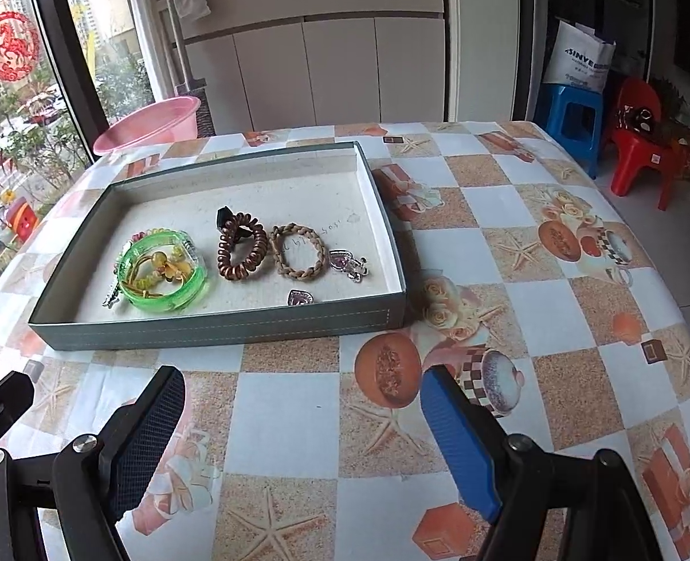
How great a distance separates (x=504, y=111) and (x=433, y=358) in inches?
56.27

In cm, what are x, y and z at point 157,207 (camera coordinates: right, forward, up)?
(-20.6, 34.6, 8.1)

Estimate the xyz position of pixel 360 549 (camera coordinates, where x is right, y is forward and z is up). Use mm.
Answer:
(12, 138, -134)

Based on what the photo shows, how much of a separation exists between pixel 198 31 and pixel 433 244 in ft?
4.701

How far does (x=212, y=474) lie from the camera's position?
0.166 meters

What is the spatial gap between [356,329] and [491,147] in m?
0.323

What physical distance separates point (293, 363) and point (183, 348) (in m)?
0.080

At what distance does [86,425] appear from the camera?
0.179 m

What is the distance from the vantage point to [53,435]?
169 mm

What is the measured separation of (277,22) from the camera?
1.107 metres

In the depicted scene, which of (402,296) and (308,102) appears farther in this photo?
(308,102)

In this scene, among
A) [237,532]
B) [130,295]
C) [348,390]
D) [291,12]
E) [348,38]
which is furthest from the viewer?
[348,38]

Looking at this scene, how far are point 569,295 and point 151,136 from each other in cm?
100.8

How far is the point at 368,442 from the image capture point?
7.08 inches

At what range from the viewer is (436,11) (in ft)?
3.492

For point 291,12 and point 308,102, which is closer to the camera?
point 291,12

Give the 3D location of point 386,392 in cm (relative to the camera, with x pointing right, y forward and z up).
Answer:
(2.6, 20.1, -6.5)

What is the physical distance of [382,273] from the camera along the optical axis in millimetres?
264

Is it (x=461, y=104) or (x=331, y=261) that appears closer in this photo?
(x=331, y=261)

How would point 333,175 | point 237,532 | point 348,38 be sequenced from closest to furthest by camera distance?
point 237,532, point 333,175, point 348,38

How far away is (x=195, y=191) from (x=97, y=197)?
16.5cm

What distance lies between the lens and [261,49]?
1.191 m

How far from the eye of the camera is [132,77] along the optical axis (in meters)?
1.154
